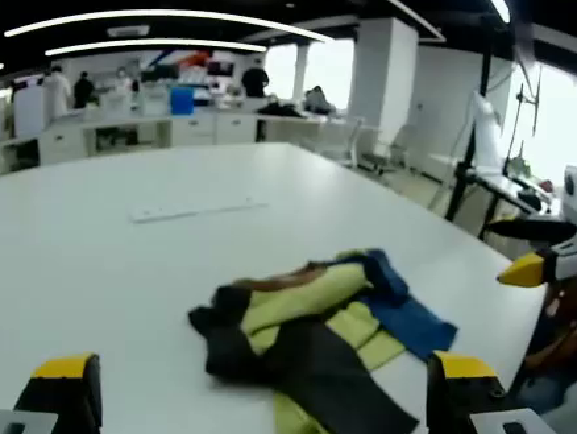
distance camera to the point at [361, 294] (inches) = 14.0
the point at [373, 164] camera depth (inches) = 131.1
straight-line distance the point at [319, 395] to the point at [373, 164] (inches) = 133.5
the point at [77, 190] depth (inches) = 22.1
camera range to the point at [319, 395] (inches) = 7.8
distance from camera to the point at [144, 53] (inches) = 201.2
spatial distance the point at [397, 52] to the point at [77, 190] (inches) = 181.9
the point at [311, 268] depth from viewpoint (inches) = 15.4
